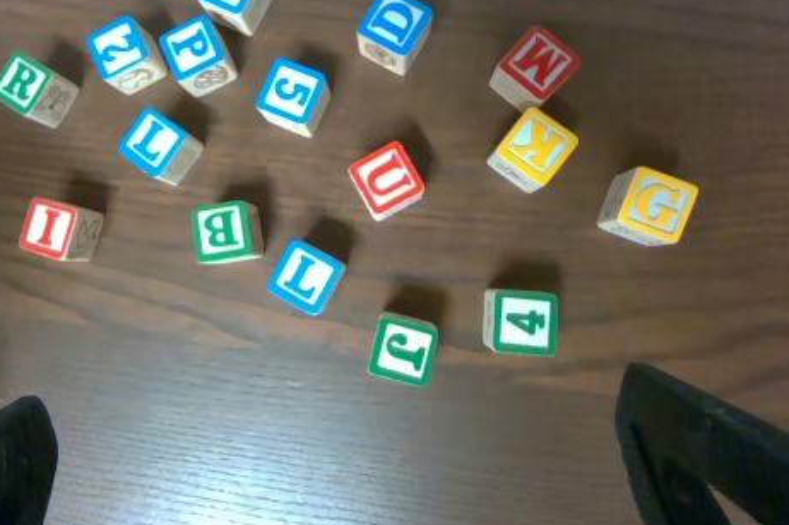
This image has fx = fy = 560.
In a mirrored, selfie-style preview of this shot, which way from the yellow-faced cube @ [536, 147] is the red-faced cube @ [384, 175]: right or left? right
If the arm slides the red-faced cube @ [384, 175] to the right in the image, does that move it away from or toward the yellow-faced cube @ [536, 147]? toward
